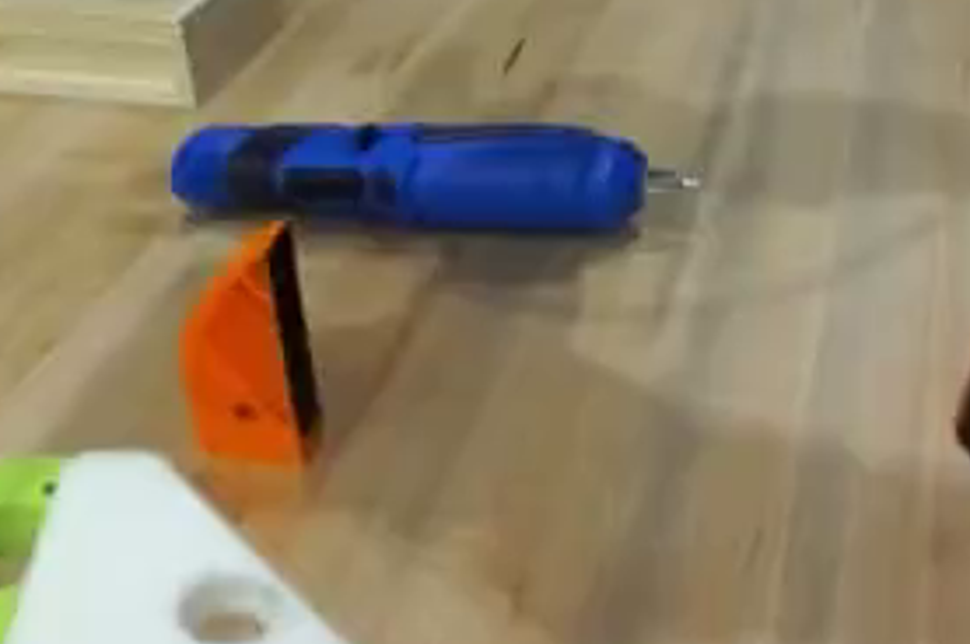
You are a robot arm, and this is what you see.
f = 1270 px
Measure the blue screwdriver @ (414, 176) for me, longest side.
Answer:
That's around 20.6 centimeters.
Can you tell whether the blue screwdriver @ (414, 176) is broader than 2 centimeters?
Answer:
yep
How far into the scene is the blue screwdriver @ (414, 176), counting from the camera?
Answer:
52.6 centimeters, roughly.
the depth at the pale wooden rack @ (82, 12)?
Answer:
It's about 69.4 centimeters away.
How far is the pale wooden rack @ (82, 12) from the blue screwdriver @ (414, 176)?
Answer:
Close to 26.6 centimeters.
